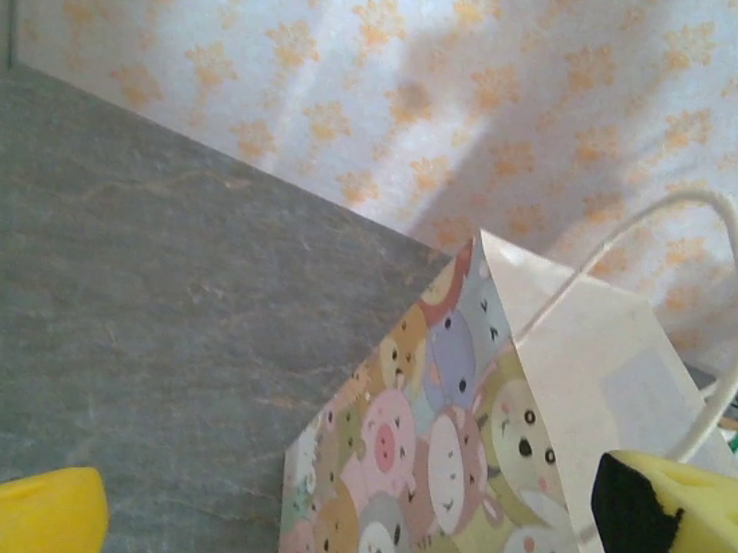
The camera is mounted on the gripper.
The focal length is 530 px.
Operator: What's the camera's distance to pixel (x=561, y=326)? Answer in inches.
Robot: Around 11.3 in.
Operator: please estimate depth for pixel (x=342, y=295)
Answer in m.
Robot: Around 0.585 m.
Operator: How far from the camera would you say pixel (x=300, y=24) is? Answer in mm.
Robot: Around 543 mm.
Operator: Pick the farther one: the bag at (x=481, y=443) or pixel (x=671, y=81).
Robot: Pixel (x=671, y=81).
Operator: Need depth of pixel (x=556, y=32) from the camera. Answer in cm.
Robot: Around 54.2 cm.
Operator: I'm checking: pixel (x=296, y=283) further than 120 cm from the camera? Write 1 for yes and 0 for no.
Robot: 0
